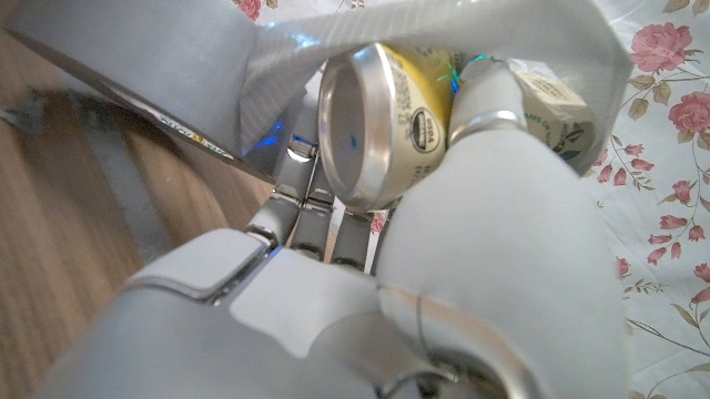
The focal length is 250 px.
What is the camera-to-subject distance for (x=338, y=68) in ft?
0.301

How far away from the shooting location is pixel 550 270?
0.155 ft

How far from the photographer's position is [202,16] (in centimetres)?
9.8

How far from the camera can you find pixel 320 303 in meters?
0.063

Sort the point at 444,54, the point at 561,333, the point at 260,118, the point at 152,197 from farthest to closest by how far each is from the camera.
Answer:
the point at 152,197, the point at 260,118, the point at 444,54, the point at 561,333

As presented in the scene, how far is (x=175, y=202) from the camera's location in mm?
166

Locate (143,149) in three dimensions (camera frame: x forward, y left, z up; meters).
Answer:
(0.165, 0.144, 0.036)

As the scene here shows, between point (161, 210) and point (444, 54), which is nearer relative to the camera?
point (444, 54)

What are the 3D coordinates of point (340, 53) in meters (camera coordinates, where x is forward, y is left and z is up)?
(0.090, 0.007, 0.052)

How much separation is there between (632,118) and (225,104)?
1.544 ft

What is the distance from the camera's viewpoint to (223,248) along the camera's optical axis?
0.073 m

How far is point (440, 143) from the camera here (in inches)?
3.42

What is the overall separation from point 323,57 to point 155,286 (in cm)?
8.5

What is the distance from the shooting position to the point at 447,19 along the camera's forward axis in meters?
0.078

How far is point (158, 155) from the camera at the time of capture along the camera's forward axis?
17.2cm

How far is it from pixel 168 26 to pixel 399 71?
8.9cm

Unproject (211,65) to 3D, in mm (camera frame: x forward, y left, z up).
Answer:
(101, 61, 54)

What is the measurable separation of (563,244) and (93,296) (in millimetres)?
168

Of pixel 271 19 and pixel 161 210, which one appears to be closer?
pixel 161 210

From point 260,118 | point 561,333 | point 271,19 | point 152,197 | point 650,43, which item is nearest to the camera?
point 561,333

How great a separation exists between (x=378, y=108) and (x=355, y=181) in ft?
0.090

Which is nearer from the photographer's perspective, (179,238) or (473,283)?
(473,283)

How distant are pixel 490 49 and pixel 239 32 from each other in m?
0.101
